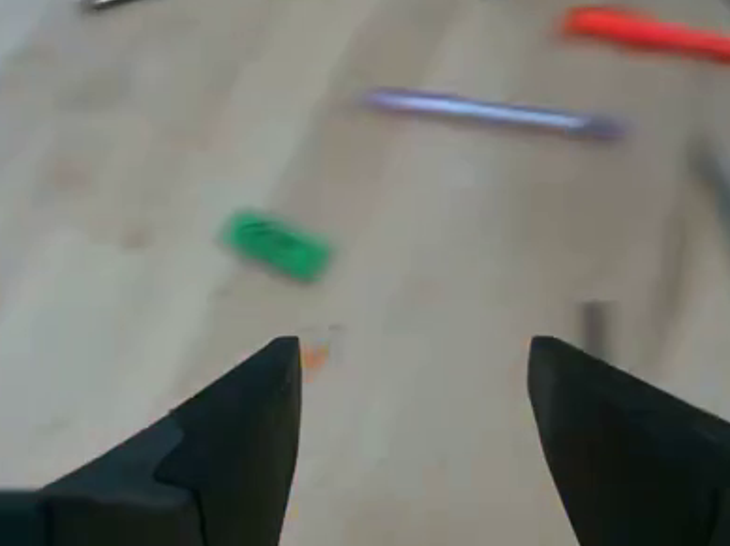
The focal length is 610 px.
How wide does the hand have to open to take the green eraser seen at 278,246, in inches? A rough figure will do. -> It measures about 1 inch.
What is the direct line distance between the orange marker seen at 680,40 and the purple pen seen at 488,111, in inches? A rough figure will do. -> Somewhere around 4 inches.
